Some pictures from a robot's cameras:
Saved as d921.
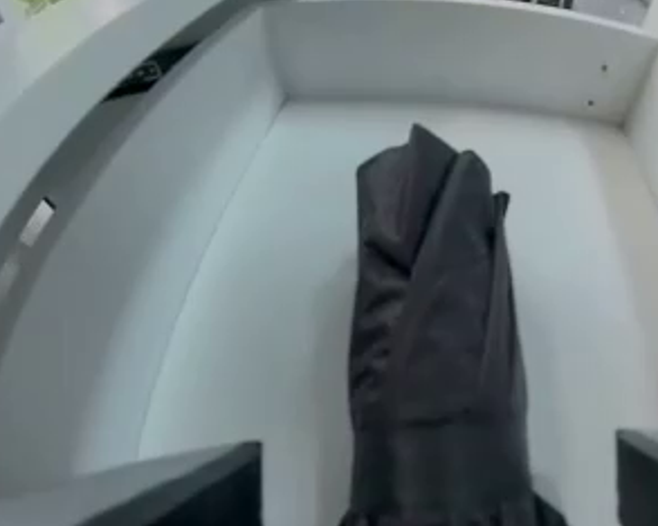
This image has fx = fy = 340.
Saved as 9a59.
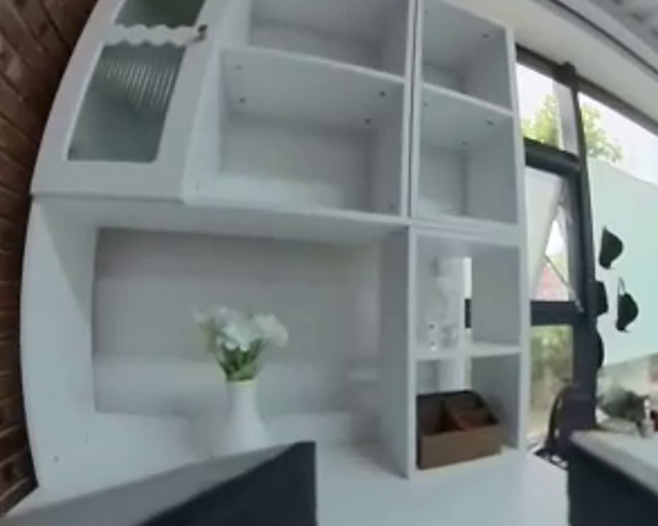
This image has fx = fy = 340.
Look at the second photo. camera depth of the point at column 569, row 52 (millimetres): 1407
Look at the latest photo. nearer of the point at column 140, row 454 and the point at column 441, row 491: point at column 441, row 491
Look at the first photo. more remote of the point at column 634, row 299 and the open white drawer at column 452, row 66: open white drawer at column 452, row 66
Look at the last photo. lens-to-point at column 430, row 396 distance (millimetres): 727
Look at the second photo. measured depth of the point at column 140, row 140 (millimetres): 595
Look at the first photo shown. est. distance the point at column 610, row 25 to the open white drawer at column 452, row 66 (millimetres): 118
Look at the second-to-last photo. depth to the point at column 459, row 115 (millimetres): 228
